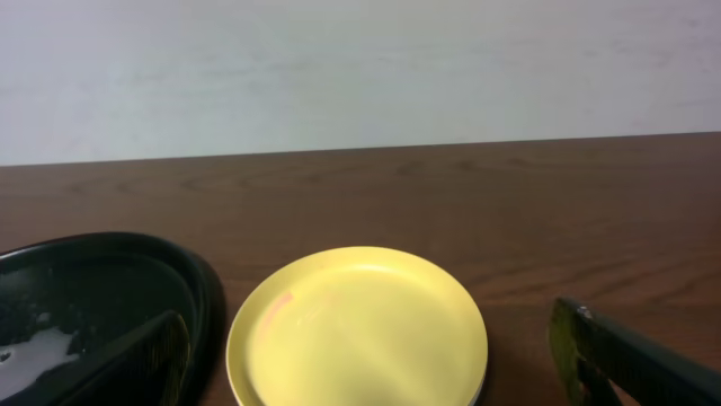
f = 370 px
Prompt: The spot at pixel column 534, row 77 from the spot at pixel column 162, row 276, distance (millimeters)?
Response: 575 mm

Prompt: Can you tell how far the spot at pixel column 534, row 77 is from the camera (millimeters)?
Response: 561 mm

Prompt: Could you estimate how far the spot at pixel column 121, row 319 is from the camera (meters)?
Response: 0.323 m

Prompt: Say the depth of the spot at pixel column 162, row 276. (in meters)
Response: 0.370 m

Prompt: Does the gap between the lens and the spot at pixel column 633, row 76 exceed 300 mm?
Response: Yes

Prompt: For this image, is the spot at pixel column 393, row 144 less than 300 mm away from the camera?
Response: No

